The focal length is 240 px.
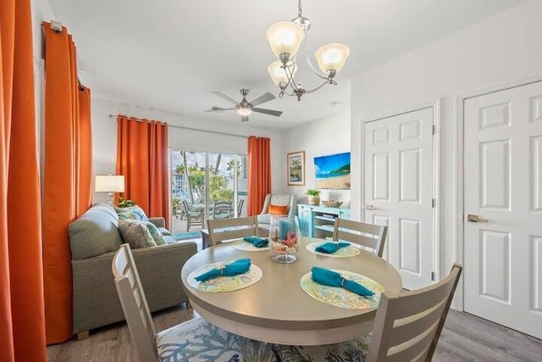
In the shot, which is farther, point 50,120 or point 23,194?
point 50,120

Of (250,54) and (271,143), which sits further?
(271,143)

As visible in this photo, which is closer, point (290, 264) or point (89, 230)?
point (290, 264)

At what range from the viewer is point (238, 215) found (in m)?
5.77

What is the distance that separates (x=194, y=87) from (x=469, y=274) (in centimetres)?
380

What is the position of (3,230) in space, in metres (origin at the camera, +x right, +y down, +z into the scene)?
(-0.97, 0.18, 0.86)

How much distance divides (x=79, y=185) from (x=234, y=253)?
202 cm

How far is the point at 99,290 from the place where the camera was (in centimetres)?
184

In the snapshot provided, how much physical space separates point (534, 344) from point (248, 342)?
2164 mm

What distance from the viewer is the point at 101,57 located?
2.61m

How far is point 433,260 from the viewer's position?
92.8 inches

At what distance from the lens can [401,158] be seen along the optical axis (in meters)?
2.61

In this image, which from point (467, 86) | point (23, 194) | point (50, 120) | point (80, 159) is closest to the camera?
point (23, 194)

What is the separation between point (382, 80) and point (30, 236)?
3.25 metres

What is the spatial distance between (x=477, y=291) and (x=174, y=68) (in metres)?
3.83

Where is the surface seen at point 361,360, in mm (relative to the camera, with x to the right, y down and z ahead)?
(370, 737, 976)

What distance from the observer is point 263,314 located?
0.79 meters

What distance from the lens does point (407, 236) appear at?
8.41 ft

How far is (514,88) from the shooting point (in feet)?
6.19

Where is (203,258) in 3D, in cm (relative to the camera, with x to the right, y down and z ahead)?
(-38, 44, 134)

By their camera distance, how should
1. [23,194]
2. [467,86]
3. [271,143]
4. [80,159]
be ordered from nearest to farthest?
[23,194]
[467,86]
[80,159]
[271,143]

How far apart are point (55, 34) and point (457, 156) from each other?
342 cm

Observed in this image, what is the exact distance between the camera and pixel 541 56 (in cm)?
177
